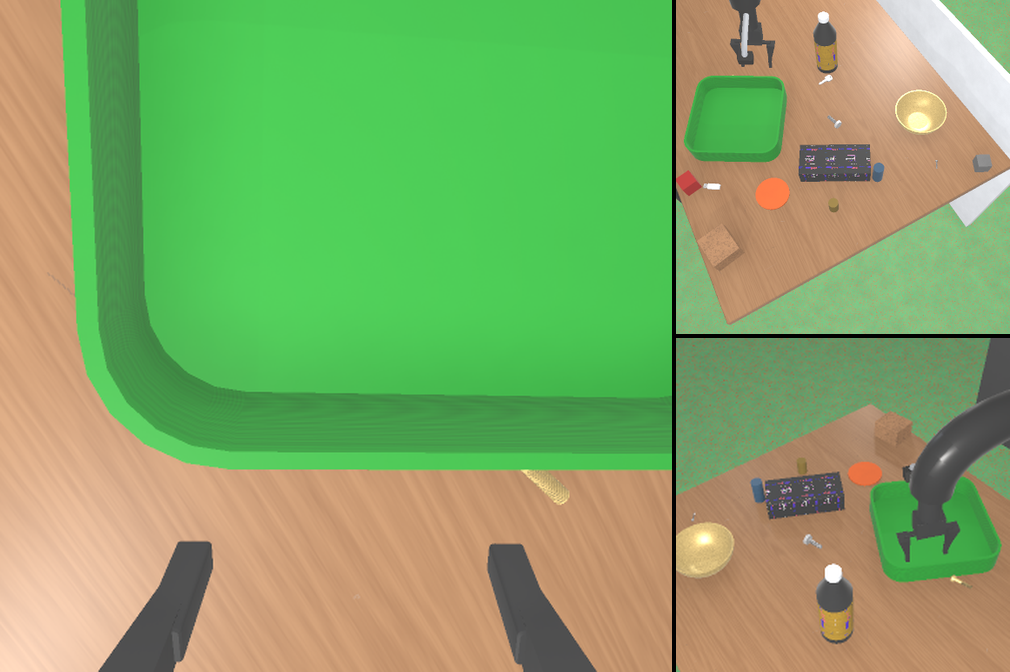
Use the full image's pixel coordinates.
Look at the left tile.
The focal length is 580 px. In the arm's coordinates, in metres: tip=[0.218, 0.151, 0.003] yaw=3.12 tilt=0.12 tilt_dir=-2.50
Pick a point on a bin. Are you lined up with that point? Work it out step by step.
Bin: pixel (401, 197)
Going straight down, the gripper lands at: (331, 413)
Offset right in the picture ~ 0.027 m
Offset up in the picture ~ 0.088 m
Picture right, in the arm's axes = (cos(yaw), sin(yaw)) = (cos(3.12), sin(3.12)) = (-1.000, 0.022)
Picture up, in the arm's axes = (-sin(yaw), cos(yaw)) = (-0.022, -1.000)
Move = offset right * picture right + offset up * picture up = 0.027 * (-1.000, 0.022) + 0.088 * (-0.022, -1.000) = (-0.029, -0.087) m
Goal = tip + move = (0.218, 0.151) + (-0.029, -0.087) = (0.189, 0.064) m
Distance to move = sqrt((-0.029)**2 + (-0.087)**2) = 0.092 m
Lined up (within 0.02 m)? 0.092 >= 0.02, so no
